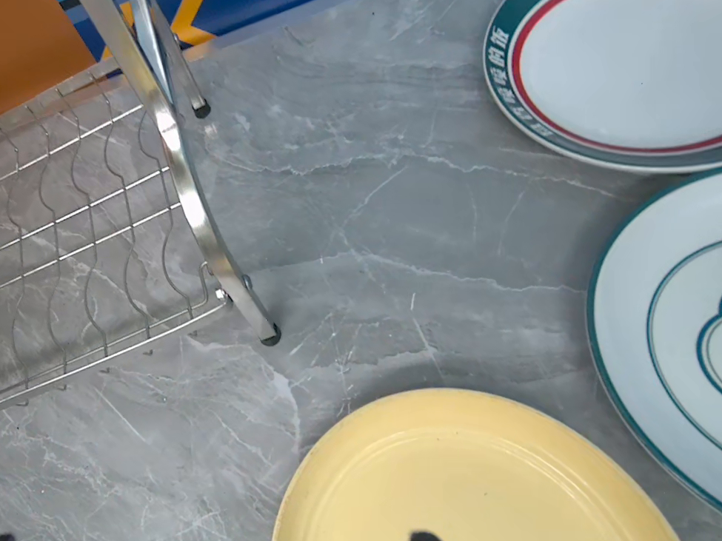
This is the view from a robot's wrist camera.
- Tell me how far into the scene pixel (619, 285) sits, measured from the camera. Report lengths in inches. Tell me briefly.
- In camera coordinates, pixel (619, 285) has a depth of 13.8 inches.
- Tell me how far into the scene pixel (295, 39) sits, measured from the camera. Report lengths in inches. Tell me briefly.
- In camera coordinates, pixel (295, 39) has a depth of 19.1 inches.
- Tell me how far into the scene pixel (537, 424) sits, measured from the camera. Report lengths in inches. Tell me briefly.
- In camera coordinates, pixel (537, 424) has a depth of 12.2 inches.
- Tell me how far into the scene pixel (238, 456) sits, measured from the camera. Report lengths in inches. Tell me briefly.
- In camera coordinates, pixel (238, 456) has a depth of 13.1 inches.
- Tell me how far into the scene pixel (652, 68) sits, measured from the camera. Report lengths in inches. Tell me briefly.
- In camera coordinates, pixel (652, 68) has a depth of 16.6 inches.
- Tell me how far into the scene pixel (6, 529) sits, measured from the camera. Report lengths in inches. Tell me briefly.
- In camera coordinates, pixel (6, 529) has a depth of 12.4 inches.
